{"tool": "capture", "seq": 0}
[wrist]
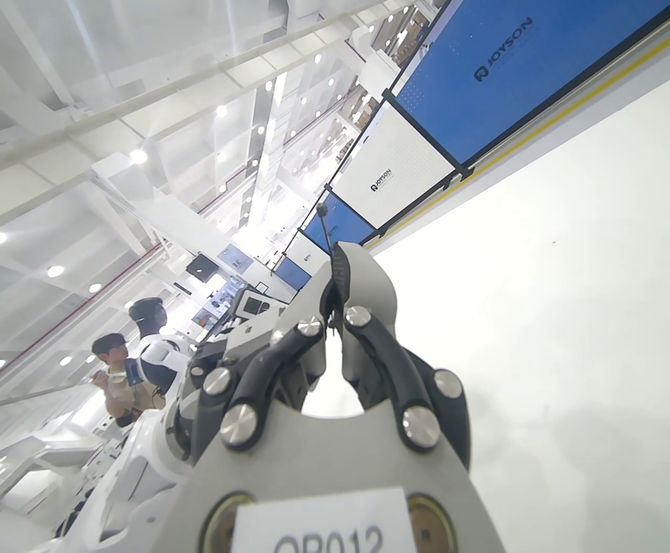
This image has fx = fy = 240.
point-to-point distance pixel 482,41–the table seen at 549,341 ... 1.962 m
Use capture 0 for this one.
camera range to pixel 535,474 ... 0.153 m
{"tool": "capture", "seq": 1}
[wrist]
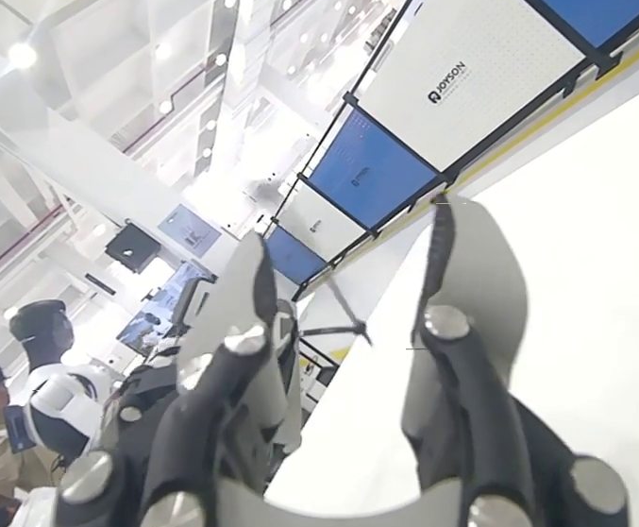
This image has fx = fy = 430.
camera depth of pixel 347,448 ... 0.494 m
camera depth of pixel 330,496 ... 0.461 m
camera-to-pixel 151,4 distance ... 3.815 m
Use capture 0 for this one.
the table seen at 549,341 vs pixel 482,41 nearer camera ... the table seen at 549,341
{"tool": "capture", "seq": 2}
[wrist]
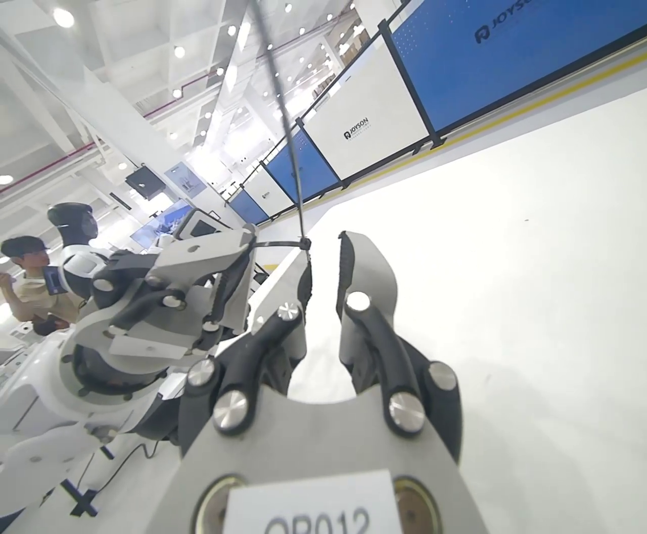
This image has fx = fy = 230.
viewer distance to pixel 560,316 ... 0.168 m
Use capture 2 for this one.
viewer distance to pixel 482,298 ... 0.215 m
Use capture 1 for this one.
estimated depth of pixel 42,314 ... 1.539 m
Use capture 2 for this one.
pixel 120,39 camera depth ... 2.765 m
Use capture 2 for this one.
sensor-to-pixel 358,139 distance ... 2.429 m
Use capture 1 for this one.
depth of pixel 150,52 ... 4.216 m
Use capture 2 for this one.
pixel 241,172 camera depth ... 5.188 m
